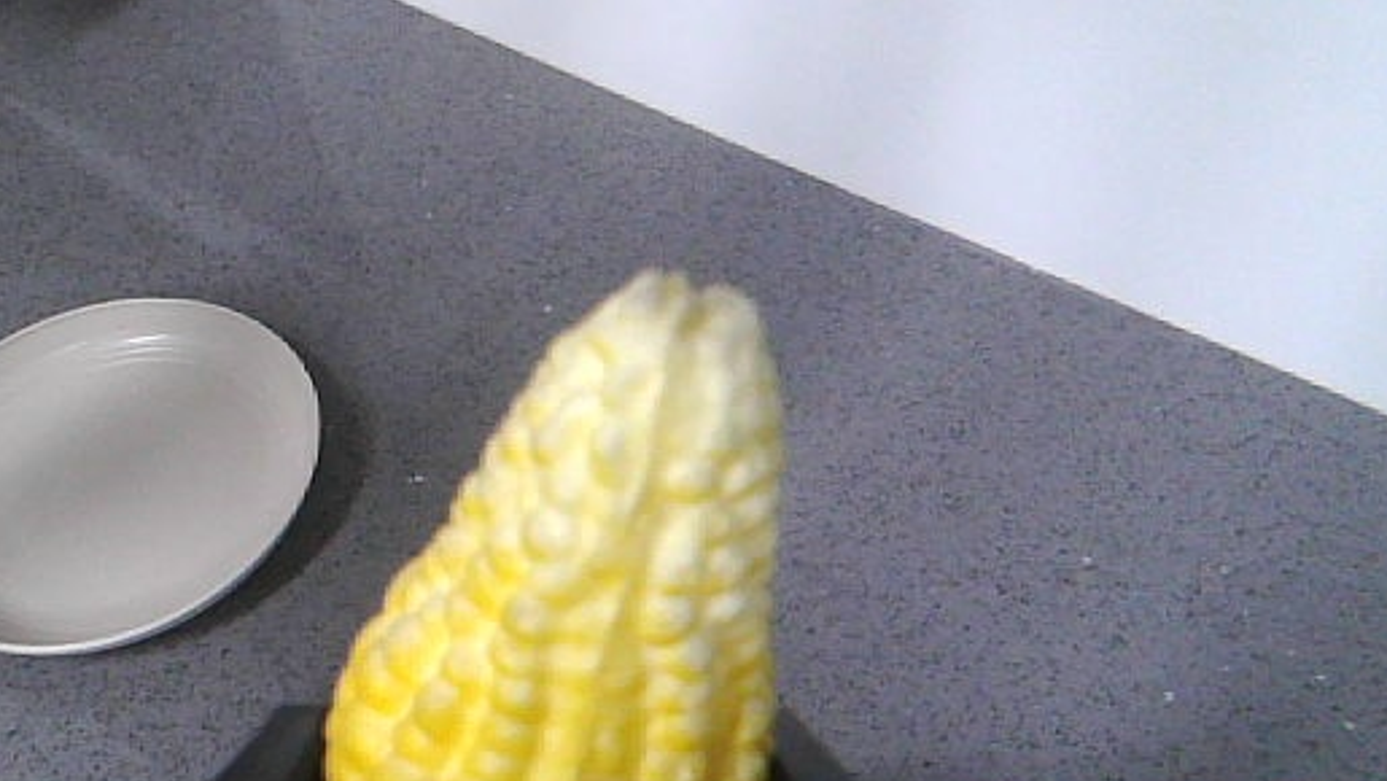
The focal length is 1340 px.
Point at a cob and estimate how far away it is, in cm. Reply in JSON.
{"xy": [548, 731], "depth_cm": 9.9}
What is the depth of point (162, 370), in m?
0.68
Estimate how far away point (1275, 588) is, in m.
0.55
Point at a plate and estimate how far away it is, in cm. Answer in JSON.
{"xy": [111, 461], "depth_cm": 64.9}
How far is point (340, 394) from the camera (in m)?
0.66
